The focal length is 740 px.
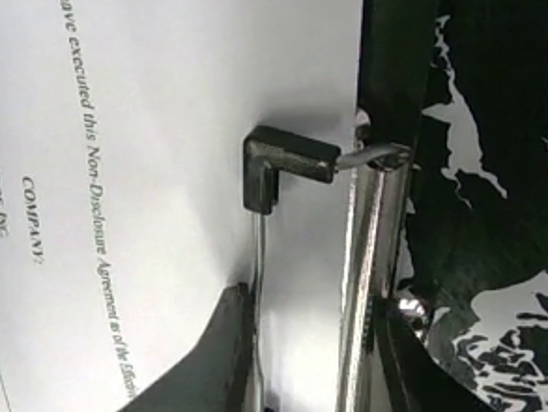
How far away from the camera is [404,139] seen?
0.126 m

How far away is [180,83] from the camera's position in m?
0.134

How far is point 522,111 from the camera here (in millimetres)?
116

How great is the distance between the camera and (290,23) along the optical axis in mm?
120

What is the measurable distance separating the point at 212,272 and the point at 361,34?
6.6cm

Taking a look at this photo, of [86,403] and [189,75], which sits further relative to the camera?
[86,403]

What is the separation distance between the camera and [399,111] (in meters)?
0.123

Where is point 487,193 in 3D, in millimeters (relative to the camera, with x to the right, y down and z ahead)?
(38, -2, 127)

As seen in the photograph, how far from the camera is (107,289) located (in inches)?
6.91

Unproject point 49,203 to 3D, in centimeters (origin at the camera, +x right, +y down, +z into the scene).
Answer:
(-4.9, -0.1, 16.4)

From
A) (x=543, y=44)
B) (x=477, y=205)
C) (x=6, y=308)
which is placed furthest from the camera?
(x=6, y=308)

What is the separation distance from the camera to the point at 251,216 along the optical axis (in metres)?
0.145

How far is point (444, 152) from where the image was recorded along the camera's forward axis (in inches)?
4.92

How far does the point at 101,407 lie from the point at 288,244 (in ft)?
0.314

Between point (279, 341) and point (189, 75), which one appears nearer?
point (189, 75)

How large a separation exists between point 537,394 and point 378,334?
0.047 meters

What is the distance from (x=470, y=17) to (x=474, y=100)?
1.4cm

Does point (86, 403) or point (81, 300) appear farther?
point (86, 403)

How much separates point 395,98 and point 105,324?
100 millimetres

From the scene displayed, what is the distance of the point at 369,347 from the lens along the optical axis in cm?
15.3

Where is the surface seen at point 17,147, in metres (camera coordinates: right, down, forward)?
(-0.053, -0.012, 0.157)

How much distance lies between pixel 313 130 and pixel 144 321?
0.074 m

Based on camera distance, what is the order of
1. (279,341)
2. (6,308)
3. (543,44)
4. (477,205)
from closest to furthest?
(543,44) → (477,205) → (279,341) → (6,308)
